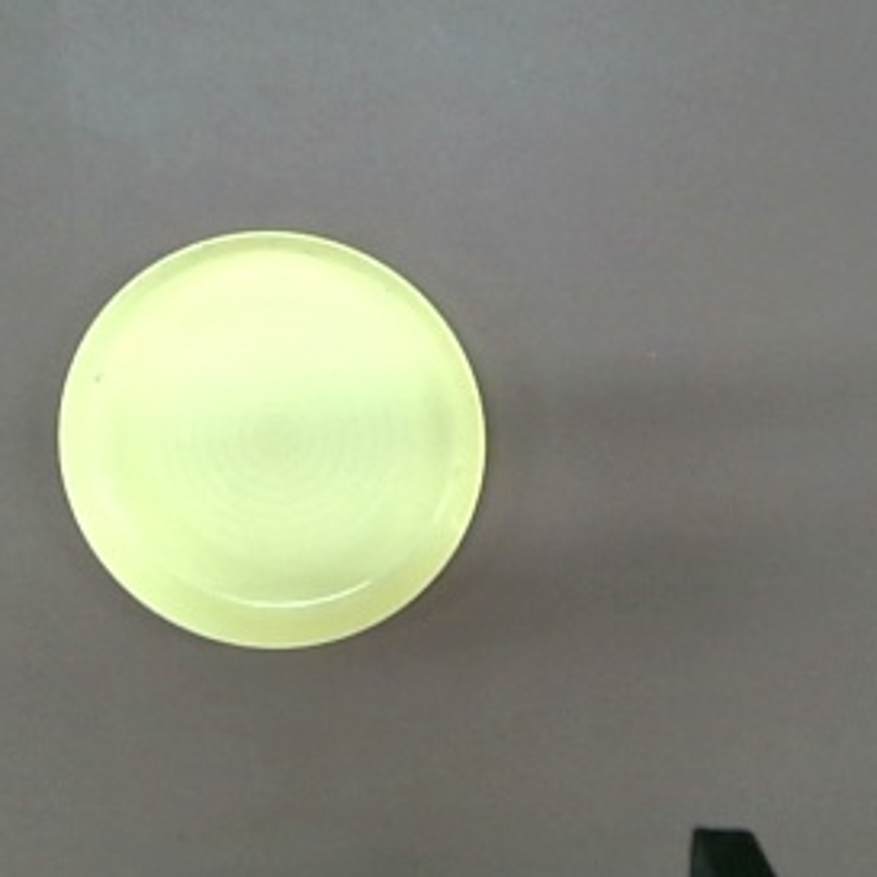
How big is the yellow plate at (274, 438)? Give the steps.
Real size ~ 18.9 cm
Opposite edges: (59, 440), (486, 440)
Apparent size = 486 - 59 = 427 px
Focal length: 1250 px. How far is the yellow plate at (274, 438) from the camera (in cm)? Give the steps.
Distance = focal length * real size / apparent size = 1250 * 18.9 / 427 = 55.3 cm
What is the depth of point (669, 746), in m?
0.58
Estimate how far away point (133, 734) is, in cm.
58.3
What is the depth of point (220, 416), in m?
0.55
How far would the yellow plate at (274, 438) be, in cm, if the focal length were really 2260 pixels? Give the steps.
Distance = focal length * real size / apparent size = 2260 * 18.9 / 427 = 100.0 cm
